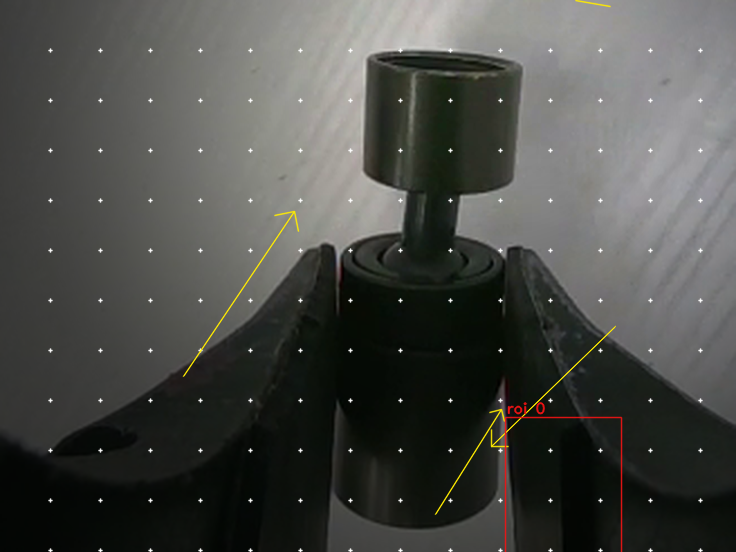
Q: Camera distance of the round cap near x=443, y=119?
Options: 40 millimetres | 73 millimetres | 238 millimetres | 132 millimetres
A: 132 millimetres
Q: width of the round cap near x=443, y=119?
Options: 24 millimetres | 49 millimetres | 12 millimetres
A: 24 millimetres
